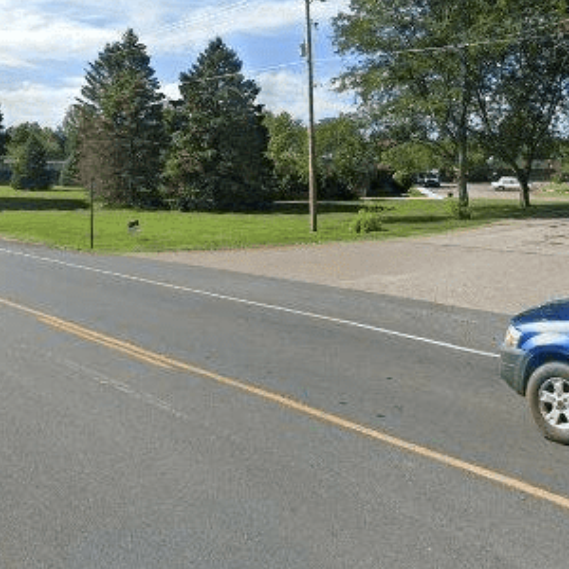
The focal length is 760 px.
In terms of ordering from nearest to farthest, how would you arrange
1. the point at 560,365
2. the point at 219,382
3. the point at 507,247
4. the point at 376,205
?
the point at 560,365 < the point at 219,382 < the point at 507,247 < the point at 376,205

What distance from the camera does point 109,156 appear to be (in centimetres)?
5402

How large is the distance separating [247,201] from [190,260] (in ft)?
97.6

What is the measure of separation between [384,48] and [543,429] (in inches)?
1473

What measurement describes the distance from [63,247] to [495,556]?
2348cm

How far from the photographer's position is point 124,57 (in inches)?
2696

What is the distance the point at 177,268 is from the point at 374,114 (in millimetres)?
24897

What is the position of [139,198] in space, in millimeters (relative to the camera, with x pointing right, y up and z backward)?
(-10614, 6395, -55227)

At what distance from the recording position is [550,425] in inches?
266

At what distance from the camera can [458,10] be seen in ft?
132

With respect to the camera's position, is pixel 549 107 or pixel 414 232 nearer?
pixel 414 232

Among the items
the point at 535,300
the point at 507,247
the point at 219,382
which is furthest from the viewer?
the point at 507,247

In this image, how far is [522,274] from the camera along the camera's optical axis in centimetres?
1824

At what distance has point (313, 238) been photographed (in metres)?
28.5

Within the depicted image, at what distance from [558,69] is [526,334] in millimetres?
39752

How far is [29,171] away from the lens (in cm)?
7698

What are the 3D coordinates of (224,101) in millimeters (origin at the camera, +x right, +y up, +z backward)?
(-4090, 12484, -50569)

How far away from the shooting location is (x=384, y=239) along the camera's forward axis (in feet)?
91.7

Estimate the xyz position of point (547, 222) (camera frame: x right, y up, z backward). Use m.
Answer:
(12.06, 2.92, -35.11)

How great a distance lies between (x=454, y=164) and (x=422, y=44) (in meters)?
7.55

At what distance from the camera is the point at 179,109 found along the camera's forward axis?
54.4 metres

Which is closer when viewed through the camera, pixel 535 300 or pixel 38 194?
pixel 535 300

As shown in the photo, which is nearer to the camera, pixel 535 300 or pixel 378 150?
pixel 535 300
